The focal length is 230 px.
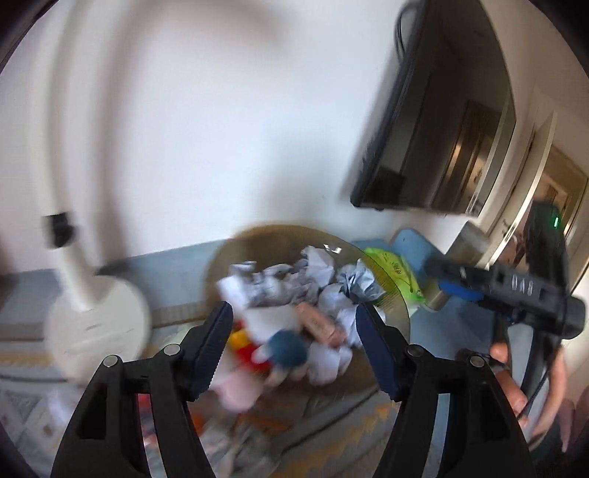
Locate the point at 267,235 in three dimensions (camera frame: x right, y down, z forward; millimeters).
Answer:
(-42, -6, 351)

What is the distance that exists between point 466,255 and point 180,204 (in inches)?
19.17

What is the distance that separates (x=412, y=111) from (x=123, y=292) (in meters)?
0.461

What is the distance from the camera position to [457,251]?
1.196 ft

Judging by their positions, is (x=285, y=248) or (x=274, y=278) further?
(x=285, y=248)

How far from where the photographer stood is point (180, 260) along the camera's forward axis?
315 millimetres

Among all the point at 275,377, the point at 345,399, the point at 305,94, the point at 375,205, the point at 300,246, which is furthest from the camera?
the point at 300,246

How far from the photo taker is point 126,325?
20.4 centimetres

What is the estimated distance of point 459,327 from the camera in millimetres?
390

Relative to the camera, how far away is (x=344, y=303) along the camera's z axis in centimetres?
28.9

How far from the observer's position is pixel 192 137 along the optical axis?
9.17 inches

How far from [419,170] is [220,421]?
452 mm

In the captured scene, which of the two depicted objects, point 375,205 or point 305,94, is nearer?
point 305,94

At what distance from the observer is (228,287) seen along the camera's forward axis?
0.239 metres

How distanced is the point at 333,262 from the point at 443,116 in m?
0.329

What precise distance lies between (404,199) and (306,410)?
0.353m

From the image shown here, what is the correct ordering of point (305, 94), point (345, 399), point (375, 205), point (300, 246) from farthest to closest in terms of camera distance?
point (300, 246) > point (375, 205) > point (305, 94) > point (345, 399)

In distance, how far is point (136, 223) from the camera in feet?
0.826

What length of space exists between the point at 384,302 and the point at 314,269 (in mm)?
123

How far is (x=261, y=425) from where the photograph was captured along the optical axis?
183 mm

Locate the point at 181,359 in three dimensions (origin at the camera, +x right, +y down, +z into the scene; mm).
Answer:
(-40, 42, 65)

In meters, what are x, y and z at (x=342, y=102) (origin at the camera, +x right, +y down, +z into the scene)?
(0.074, -0.211, 0.303)

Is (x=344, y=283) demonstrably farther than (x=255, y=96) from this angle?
Yes
